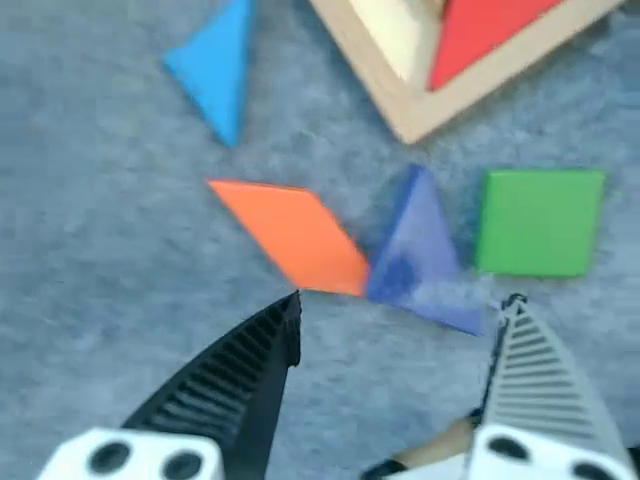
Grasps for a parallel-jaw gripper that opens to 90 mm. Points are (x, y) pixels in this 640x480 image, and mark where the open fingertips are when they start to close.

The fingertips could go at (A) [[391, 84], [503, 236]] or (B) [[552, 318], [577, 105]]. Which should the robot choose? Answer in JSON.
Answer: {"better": "B", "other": "finger_hits_object"}

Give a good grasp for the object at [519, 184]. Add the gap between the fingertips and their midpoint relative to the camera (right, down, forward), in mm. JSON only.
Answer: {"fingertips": [[524, 134], [538, 294]], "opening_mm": 55, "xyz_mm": [71, -7, 151]}

